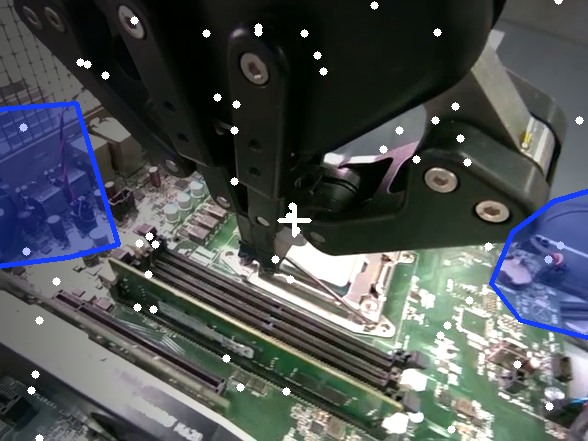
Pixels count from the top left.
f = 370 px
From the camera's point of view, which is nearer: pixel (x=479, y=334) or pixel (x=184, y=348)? Closer: pixel (x=184, y=348)
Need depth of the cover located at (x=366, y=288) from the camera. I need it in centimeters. I'd say 19.9 cm.
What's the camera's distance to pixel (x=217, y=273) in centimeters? Roughly 19.4 cm.
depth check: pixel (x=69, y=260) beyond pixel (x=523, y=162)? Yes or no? yes
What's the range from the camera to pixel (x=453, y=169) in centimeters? 6.9 cm.
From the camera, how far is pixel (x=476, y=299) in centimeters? Estimated at 21.5 cm.
